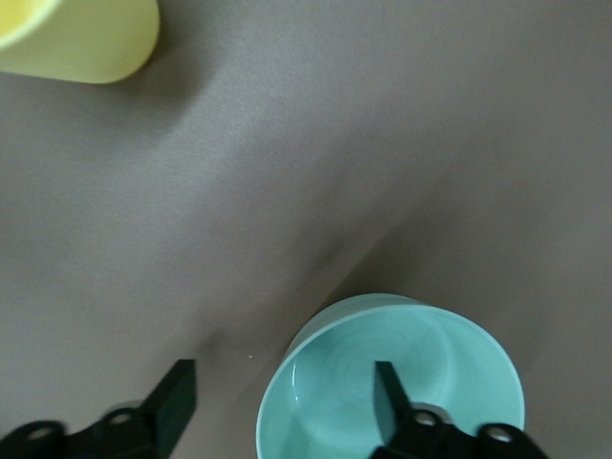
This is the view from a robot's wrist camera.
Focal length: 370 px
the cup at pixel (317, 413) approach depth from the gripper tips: 3.0 centimetres.
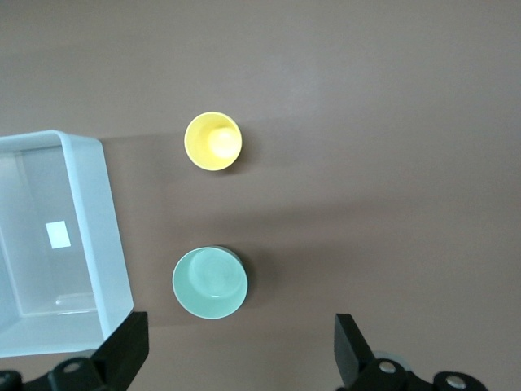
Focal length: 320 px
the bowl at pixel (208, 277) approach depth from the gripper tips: 36.4 centimetres.
